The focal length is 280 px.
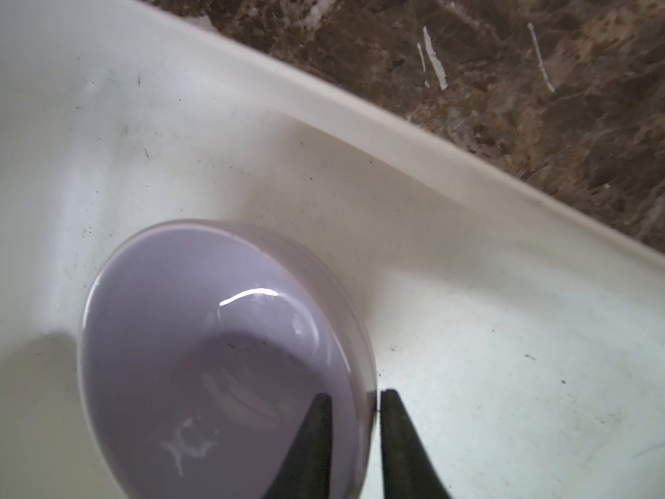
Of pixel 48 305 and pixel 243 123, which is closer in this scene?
pixel 243 123

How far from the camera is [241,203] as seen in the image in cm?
15.7

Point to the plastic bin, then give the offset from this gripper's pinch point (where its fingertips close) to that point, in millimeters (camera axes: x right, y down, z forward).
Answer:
[519,337], offset (76, -13, 24)

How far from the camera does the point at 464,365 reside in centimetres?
12.8

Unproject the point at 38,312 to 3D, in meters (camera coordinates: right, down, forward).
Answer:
(-0.211, 0.043, 0.223)

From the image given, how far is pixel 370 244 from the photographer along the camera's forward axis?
135 millimetres

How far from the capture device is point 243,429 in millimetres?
134

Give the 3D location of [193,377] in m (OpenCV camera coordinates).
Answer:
(-0.064, 0.056, 0.136)

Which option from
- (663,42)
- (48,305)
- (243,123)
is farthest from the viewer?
(48,305)

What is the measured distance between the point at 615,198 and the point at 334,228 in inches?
4.70

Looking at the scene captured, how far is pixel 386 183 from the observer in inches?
5.09

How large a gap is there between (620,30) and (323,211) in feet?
0.443

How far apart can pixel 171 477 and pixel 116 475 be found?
0.062 ft

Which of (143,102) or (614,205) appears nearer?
(614,205)

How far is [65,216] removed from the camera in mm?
205

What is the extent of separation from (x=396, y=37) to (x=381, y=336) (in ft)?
0.430

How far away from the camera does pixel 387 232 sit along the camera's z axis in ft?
0.433

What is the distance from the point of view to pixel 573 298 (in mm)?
109

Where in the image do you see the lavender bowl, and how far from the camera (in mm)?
(200,346), 138 mm
